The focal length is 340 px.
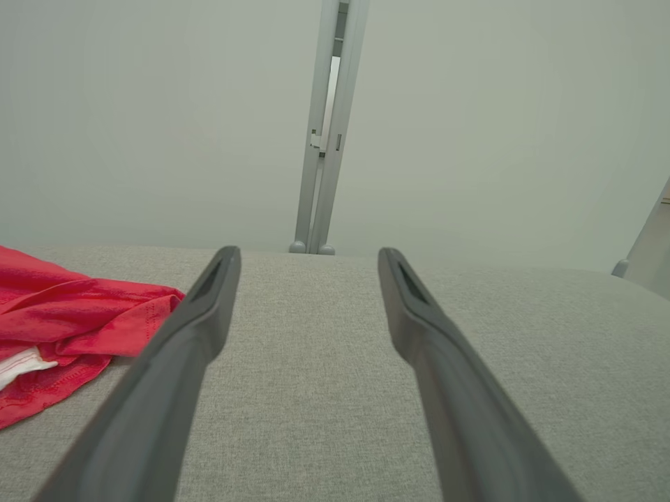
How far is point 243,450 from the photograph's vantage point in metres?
0.22

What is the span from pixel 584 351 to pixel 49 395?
1.633 ft

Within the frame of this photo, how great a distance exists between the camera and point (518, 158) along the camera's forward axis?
0.85m

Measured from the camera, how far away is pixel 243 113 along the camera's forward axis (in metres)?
0.67

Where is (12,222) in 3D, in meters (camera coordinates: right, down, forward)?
(-0.688, -0.061, 0.643)

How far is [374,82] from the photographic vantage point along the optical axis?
2.272 ft

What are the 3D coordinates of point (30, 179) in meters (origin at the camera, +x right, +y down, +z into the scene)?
(-0.620, -0.146, 0.617)

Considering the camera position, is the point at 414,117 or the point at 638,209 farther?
the point at 638,209

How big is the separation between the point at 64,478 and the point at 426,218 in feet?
2.85

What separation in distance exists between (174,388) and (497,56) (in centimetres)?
87.3

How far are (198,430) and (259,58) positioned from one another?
2.105 ft

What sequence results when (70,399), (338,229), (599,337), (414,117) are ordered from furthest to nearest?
(338,229) → (414,117) → (599,337) → (70,399)

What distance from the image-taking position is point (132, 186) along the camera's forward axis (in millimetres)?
677

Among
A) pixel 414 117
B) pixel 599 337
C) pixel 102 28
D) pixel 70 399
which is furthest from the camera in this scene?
pixel 414 117

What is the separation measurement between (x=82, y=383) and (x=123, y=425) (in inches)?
9.50

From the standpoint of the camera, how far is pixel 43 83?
1.810 ft

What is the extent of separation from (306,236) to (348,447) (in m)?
0.62

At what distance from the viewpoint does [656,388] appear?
35.8 centimetres

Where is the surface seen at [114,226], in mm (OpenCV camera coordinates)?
(-489, -53, 704)

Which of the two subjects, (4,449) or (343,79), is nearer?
(4,449)

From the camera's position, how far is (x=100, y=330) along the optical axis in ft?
0.84

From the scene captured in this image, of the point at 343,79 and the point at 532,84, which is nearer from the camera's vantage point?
the point at 343,79

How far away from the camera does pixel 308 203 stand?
2.594ft
